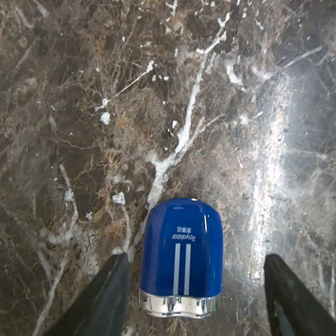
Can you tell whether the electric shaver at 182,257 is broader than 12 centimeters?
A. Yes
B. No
B. No

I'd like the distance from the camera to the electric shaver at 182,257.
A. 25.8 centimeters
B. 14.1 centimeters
B. 14.1 centimeters

